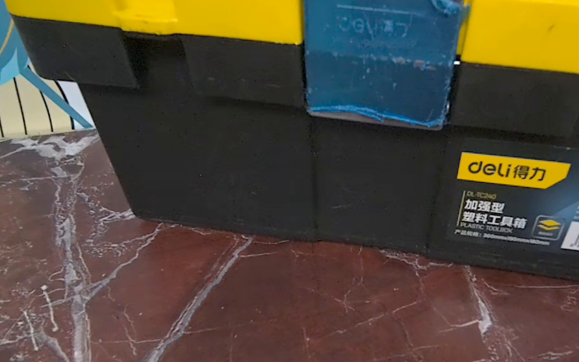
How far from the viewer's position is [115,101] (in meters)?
0.258

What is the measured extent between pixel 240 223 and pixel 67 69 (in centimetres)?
11.9

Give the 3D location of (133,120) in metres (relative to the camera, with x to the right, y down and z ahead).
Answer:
(-0.082, -0.029, 0.262)

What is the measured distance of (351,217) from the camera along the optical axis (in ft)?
0.870

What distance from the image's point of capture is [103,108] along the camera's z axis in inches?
10.41

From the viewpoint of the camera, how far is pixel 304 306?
0.830ft

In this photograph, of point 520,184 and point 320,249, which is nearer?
point 520,184

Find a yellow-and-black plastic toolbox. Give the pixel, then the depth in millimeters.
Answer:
(410, 45), 184 millimeters

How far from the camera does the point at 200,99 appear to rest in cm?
24.0

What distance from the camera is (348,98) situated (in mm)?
205

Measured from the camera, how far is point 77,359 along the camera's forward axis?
0.790ft

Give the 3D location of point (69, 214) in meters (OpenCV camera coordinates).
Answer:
(-0.149, 0.024, 0.334)

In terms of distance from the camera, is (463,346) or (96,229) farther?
(96,229)

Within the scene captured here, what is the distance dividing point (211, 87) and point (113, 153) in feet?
0.304

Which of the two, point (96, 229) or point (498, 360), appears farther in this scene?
point (96, 229)

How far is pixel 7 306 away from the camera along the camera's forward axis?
274 mm

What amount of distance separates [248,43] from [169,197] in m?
0.126

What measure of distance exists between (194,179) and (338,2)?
139 millimetres
